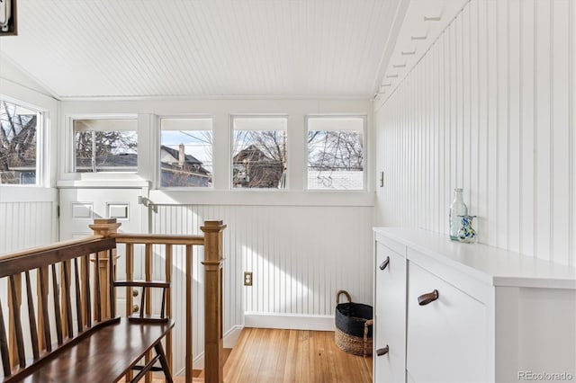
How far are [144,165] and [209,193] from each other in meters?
0.72

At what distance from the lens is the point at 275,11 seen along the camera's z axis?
1829 mm

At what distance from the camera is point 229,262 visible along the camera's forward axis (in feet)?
8.88

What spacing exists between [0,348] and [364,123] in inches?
110

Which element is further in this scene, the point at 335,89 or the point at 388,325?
the point at 335,89

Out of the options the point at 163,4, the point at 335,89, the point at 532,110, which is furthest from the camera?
the point at 335,89

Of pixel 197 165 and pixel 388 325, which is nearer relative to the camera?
pixel 388 325

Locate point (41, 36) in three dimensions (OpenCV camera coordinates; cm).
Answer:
(-187, -118, 212)

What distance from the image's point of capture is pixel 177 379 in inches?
77.3

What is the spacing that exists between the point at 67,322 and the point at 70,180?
78.6 inches

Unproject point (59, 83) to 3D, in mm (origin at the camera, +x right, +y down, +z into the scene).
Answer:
(-2142, -1018, 2615)

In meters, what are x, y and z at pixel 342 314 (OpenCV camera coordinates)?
(0.46, 1.03, 2.33)

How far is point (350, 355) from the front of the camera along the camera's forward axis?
2.19m

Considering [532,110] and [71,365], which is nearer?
[532,110]

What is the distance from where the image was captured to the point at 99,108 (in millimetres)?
2822

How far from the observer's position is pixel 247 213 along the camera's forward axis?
8.89 feet

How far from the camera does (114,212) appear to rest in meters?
2.77

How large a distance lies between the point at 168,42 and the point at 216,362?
2.23 metres

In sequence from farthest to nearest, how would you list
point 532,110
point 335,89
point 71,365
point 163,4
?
point 335,89 → point 163,4 → point 71,365 → point 532,110

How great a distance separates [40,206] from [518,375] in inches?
140

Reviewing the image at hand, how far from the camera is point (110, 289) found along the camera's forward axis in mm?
1639

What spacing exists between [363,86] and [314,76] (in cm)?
47

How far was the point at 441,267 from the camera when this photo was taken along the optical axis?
84 centimetres
